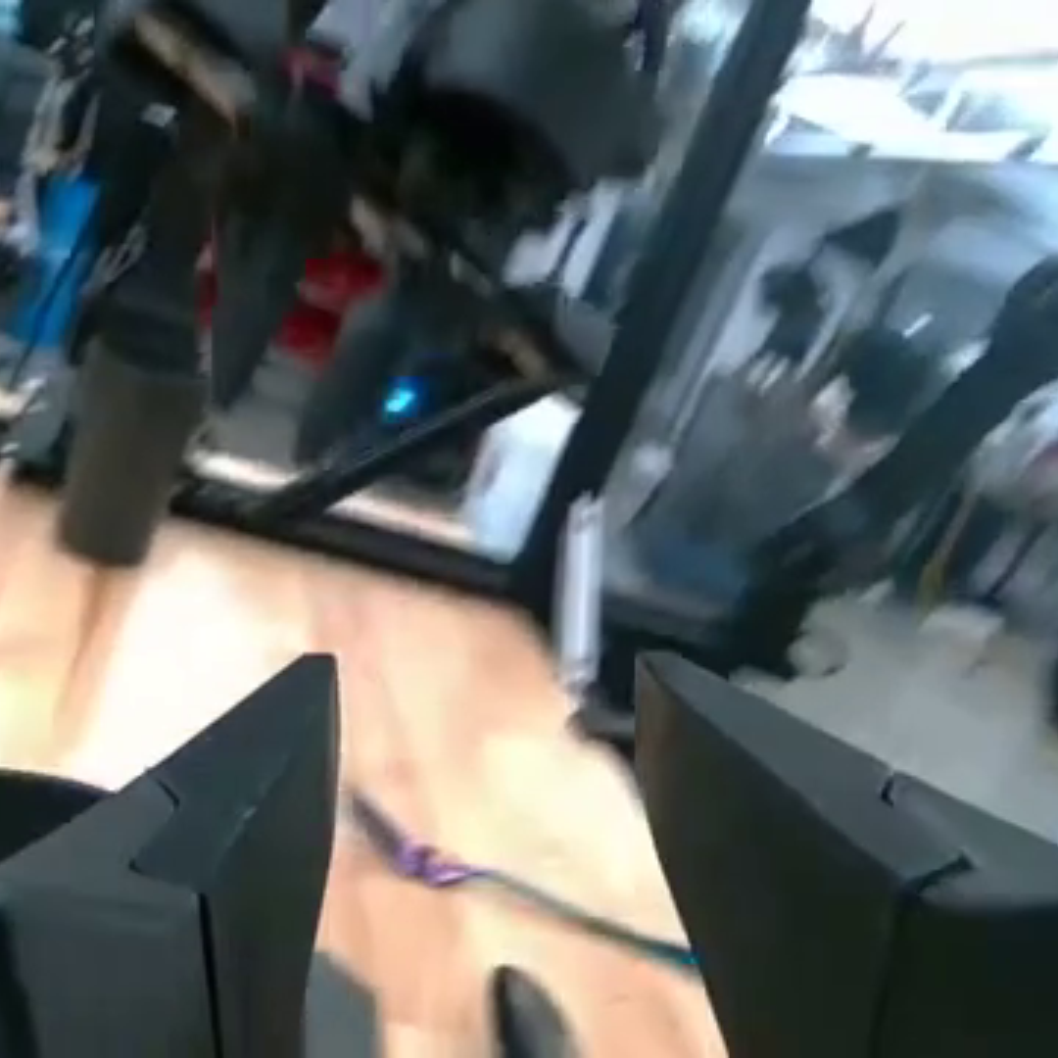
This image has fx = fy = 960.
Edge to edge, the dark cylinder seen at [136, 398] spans 6.4 centimeters.
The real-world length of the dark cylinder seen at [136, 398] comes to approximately 13.1 centimeters.
